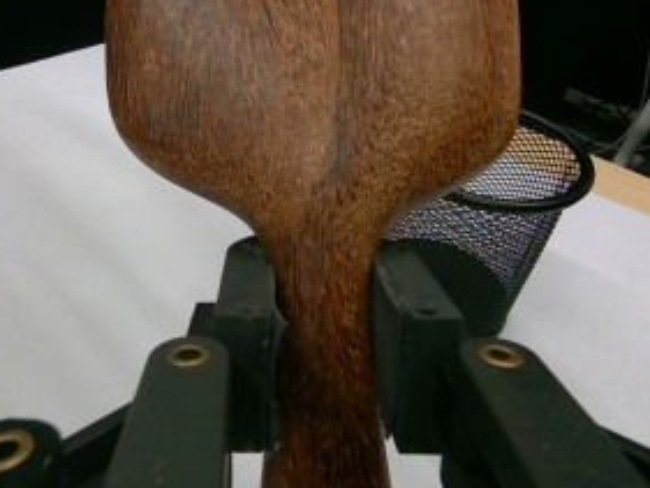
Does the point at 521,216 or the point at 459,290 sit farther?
the point at 459,290

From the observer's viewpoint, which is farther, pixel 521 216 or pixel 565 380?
pixel 565 380

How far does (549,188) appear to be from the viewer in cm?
24.5

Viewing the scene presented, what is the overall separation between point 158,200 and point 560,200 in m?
0.238

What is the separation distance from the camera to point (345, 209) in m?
0.075

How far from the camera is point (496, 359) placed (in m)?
0.071

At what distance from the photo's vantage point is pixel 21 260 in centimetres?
27.5

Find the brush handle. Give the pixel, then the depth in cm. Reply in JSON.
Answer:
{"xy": [325, 352], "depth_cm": 8.0}

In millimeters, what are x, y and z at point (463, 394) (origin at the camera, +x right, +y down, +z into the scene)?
(18, 20, 68)

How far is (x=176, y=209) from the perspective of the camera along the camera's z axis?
0.322 meters

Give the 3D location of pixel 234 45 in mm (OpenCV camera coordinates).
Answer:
(-14, -30, 74)

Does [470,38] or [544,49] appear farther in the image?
[544,49]

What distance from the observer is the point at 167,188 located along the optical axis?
1.111ft

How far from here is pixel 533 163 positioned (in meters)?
0.250

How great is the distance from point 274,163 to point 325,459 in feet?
0.145

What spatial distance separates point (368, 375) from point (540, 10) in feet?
5.438

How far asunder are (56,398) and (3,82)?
1.127 feet

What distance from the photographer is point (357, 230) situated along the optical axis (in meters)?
0.075
